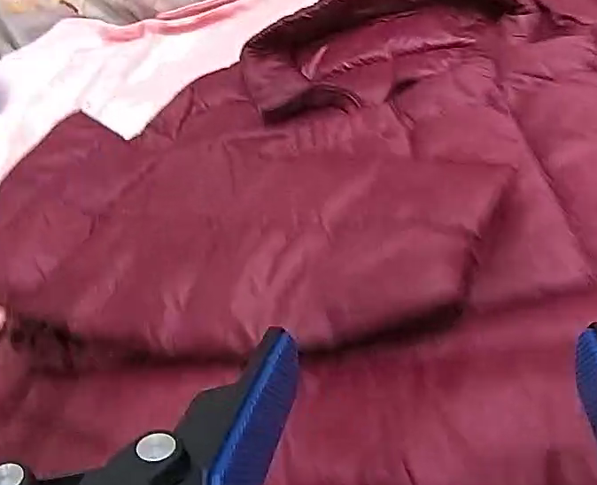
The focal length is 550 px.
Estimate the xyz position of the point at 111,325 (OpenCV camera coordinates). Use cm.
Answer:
(-9.1, 4.0, 25.1)

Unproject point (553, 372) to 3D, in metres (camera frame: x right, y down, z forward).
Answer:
(0.081, 0.044, 0.163)

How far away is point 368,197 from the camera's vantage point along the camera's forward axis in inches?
10.20

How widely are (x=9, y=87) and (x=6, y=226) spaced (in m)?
0.463

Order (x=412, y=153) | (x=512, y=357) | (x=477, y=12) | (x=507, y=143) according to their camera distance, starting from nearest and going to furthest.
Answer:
(x=512, y=357) → (x=507, y=143) → (x=412, y=153) → (x=477, y=12)

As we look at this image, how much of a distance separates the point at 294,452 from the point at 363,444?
2.7 cm

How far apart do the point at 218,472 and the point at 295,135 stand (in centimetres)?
29.6

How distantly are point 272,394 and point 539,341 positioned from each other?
0.112 m

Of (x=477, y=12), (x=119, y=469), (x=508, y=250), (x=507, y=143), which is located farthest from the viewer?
(x=477, y=12)

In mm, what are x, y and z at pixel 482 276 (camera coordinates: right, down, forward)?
(71, 14, 205)

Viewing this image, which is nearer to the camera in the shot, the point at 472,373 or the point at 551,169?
the point at 472,373

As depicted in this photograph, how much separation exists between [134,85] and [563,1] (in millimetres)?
484

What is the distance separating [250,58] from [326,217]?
0.225 metres

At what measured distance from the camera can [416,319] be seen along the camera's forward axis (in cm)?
20.7

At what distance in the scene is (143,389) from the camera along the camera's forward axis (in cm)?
25.0

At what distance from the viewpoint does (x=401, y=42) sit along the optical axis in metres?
0.384

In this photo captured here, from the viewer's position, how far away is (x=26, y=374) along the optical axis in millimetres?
307

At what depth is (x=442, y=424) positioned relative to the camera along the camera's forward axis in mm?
171

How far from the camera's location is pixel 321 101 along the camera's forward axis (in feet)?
1.230

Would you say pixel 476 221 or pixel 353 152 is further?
pixel 353 152

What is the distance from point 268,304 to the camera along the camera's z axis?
0.800 ft

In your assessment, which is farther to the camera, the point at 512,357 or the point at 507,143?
the point at 507,143

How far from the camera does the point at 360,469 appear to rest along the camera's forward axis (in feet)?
0.567
